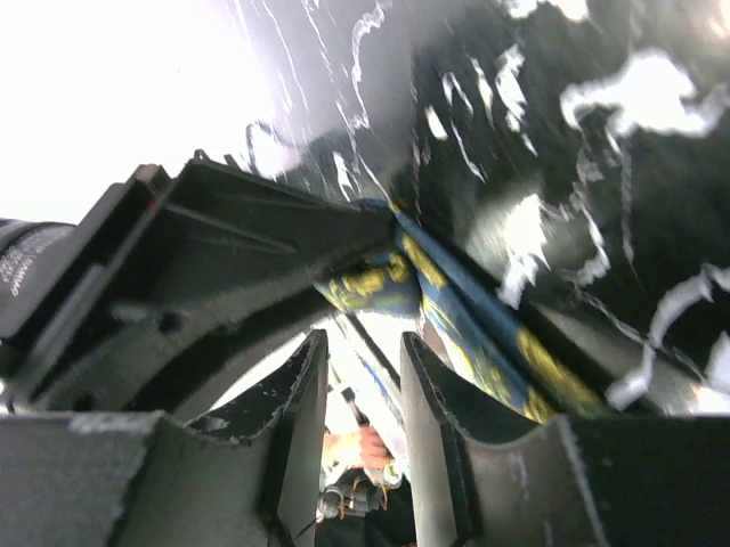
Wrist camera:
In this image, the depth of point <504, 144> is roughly 9 cm.
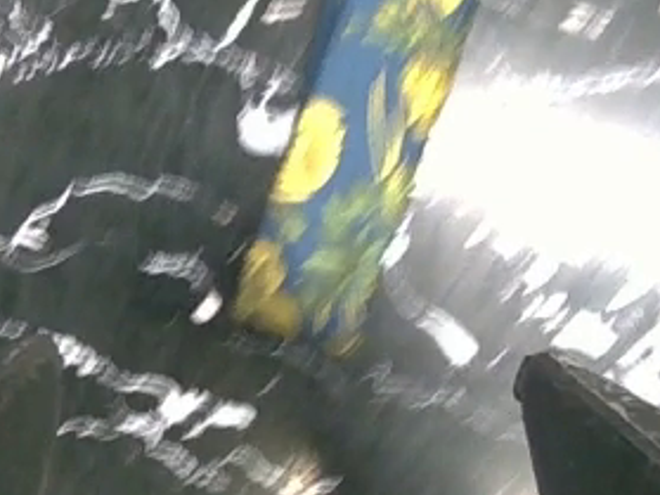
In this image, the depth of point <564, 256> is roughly 27 cm.
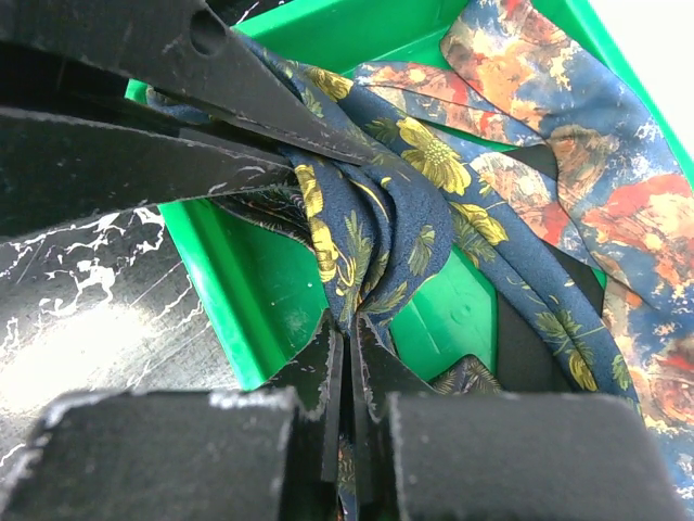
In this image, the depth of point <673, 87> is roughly 24 cm.
